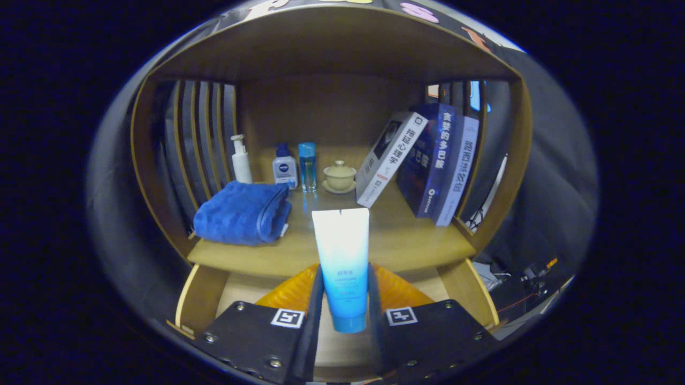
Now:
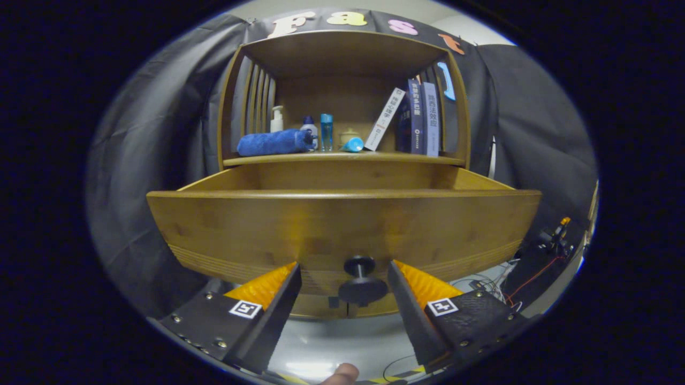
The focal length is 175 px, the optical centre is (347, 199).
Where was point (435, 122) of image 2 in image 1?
[461, 185]
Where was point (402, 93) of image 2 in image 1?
[423, 122]
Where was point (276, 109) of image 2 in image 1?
[236, 139]
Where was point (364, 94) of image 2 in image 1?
[362, 102]
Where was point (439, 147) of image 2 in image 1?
[453, 214]
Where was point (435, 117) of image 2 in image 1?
[463, 178]
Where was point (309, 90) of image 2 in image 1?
[282, 97]
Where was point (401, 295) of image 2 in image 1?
on the gripper
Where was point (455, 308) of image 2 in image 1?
on the gripper
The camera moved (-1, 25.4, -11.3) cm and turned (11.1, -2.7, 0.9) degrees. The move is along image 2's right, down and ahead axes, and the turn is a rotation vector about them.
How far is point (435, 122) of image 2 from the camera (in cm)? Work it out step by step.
In image 1: (461, 185)
Lens distortion: too large to triangulate
Estimated depth ≈ 37.9 cm
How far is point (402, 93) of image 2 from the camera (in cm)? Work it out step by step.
In image 1: (423, 122)
Lens distortion: too large to triangulate
Estimated depth ≈ 41.9 cm
